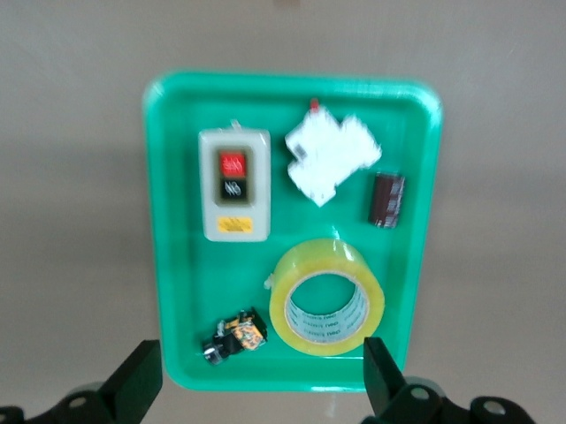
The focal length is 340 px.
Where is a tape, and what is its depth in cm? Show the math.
Position in the image: (334, 333)
Endpoints: (296, 245), (348, 349)
Span in the image = √((348 − 296)² + (349 − 245)²) = 116 px
Physical span ≈ 11.8 cm
Distance = focal length × physical span ÷ span in the image = 340 × 11.8 ÷ 116 = 34.6 cm
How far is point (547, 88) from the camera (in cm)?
32.3
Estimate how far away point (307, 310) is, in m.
0.39
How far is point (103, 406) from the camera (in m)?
0.10
